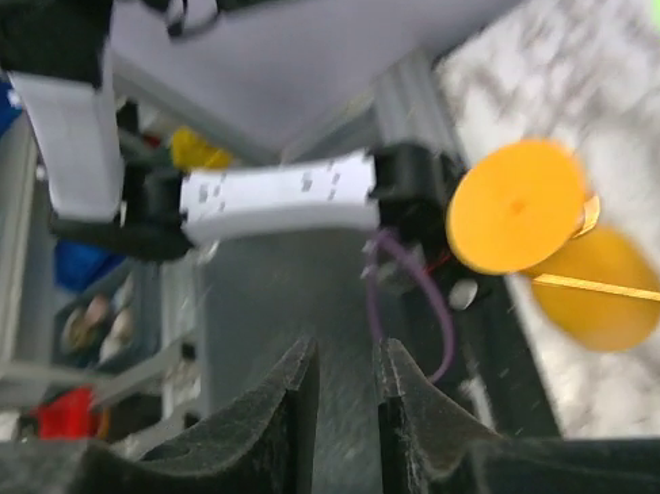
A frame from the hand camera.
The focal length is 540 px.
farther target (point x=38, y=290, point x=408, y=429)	point x=38, y=290
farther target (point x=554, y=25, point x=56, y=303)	point x=56, y=303
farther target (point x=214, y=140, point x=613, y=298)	point x=214, y=140
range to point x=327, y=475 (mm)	618
